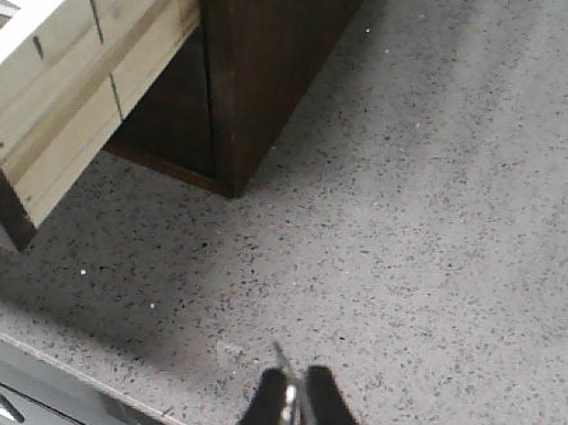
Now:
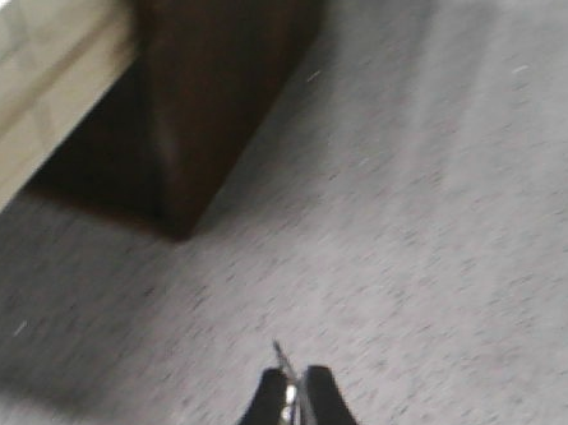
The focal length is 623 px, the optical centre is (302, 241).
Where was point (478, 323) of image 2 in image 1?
[523, 298]
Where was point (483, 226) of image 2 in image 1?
[535, 200]
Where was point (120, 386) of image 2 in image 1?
[176, 336]
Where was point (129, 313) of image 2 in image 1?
[184, 266]
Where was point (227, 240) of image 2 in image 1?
[280, 200]
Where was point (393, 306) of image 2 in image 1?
[440, 276]
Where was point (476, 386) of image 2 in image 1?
[517, 360]
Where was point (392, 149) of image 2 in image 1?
[447, 114]
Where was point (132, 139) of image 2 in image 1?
[195, 98]
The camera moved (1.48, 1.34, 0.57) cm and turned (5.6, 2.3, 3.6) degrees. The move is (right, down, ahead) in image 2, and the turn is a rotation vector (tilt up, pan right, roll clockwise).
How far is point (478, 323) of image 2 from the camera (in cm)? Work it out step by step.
Same point in image 1: (523, 298)
Lens distortion: small
Without the rotation = (523, 298) rotated by (-5.6, -2.3, -3.6) degrees = (503, 346)
Disparity in x = 503 − 478 = 25 px
Pixels from centre = 503 − 302 = 201 px
Depth = (focal length × move right − pixels from centre × move ahead) / disparity = (623 × 1.48 − 201 × 0.57) / 25 = (922.04 − 114.57) / 25 = 807.47 / 25 = 32.3 cm
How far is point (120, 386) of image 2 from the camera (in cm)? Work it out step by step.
Same point in image 1: (176, 336)
Lens distortion: small
Without the rotation = (176, 336) rotated by (-5.6, -2.3, -3.6) degrees = (155, 409)
Disparity in x = 155 − 120 = 35 px
Pixels from centre = 155 − 302 = -147 px
Depth = (focal length × move right − pixels from centre × move ahead) / disparity = (623 × 1.48 − (-147) × 0.57) / 35 = (922.04 − (-83.79)) / 35 = 1005.83 / 35 = 28.7 cm
